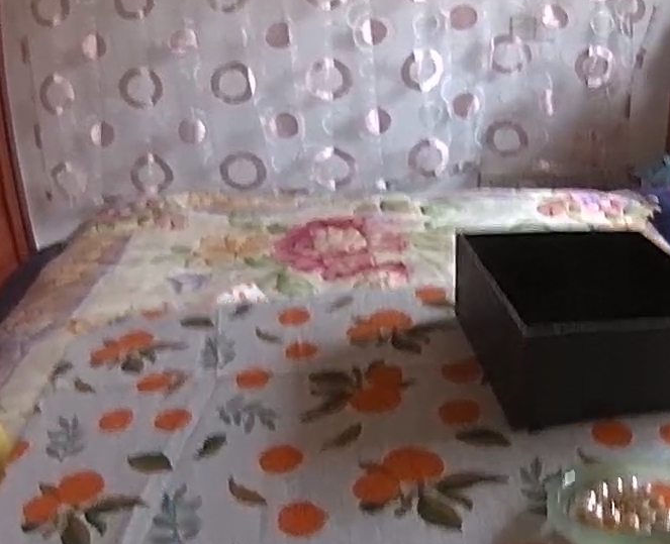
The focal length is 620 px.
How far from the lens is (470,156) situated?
86.86 inches

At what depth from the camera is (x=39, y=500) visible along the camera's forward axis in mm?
266

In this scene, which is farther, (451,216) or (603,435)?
(451,216)

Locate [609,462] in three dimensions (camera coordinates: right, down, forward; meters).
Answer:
(0.127, 0.086, 0.257)

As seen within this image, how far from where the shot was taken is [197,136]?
2.134 m

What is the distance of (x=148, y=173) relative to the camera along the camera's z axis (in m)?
2.172

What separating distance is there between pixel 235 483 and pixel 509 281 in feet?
0.700

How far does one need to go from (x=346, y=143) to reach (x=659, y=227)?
1.170 meters

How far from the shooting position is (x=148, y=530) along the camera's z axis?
0.246 metres

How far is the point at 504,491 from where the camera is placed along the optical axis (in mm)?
250

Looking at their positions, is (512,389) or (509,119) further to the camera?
(509,119)

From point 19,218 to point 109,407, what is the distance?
43.54 inches

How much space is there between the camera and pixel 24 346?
2.695ft

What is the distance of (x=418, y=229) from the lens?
50.84 inches

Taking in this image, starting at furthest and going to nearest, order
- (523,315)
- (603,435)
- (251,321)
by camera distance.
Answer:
(251,321) → (523,315) → (603,435)

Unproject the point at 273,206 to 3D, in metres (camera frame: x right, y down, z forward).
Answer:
(-0.146, -0.157, 1.461)

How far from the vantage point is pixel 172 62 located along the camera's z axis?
202.3 centimetres

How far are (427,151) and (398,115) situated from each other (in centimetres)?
17.2

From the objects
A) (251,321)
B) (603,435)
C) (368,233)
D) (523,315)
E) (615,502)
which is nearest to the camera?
(615,502)

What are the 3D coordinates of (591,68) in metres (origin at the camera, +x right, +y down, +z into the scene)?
(0.880, -0.780, 2.040)

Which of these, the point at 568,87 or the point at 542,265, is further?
the point at 568,87

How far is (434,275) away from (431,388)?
2.555ft

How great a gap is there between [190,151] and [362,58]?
0.668 meters
